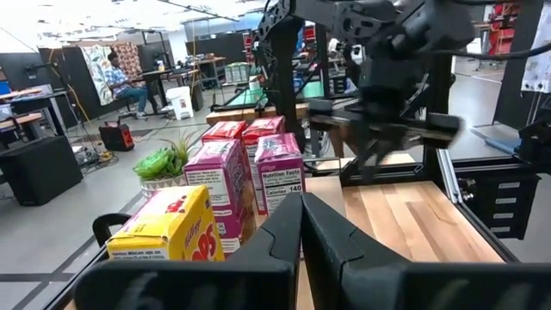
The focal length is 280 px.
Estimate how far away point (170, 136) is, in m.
4.637
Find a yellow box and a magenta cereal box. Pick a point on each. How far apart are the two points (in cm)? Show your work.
Yellow box: at (169, 232), depth ≈ 16.8 cm
Magenta cereal box: at (278, 158), depth ≈ 26.1 cm
Difference across the image ≈ 8.0 cm
Depth difference = 26.1 - 16.8 = 9.3 cm
Straight-line distance = √(difference across the image² + depth difference²) = √(8.0² + 9.3²) = 12.3 cm
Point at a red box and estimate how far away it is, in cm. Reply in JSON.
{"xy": [269, 126], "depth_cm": 36.7}
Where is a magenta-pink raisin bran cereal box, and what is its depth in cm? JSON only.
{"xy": [213, 169], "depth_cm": 26.4}
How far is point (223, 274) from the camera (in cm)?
3.5
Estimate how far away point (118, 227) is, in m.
0.664
